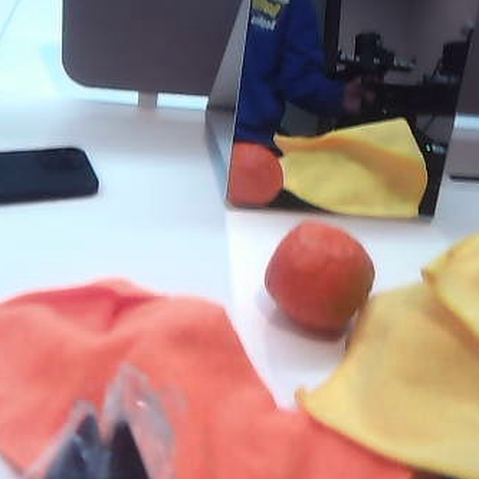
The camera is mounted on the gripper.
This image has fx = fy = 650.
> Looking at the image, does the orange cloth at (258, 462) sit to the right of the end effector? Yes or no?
yes
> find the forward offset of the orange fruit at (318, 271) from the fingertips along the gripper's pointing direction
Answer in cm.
28.1 cm
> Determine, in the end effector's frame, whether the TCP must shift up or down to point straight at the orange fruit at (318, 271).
down
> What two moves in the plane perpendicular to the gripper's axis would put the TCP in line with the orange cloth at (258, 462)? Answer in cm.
5.4 cm right, 20.6 cm down
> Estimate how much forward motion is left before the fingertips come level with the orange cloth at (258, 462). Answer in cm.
15.9 cm
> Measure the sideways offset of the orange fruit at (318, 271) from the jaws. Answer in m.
0.106 m right
